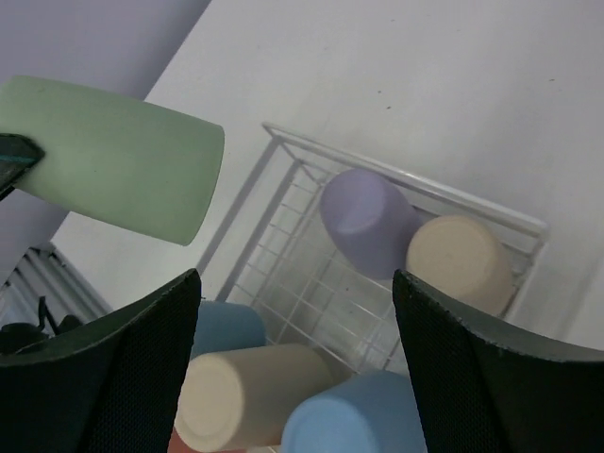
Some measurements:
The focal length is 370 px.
**Question:** What sign is the beige cup near (456, 255)'s horizontal offset from centre if leftward counts as positive, negative or positive?
[A] positive
[B] negative
**Answer:** B

**Question:** After rotating the image 180 degrees, would the beige cup near (456, 255) be shown lower than the blue cup near (368, 414)?
[A] yes
[B] no
**Answer:** A

